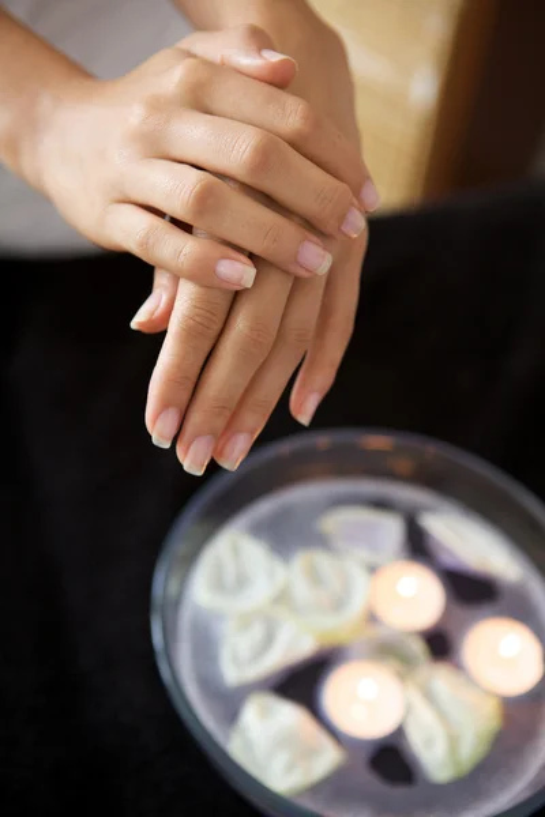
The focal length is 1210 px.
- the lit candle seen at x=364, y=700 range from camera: 53.9 cm
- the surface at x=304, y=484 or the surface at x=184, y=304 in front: The surface at x=184, y=304
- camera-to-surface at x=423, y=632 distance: 56.6 cm
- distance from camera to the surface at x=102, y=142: 50.0 cm
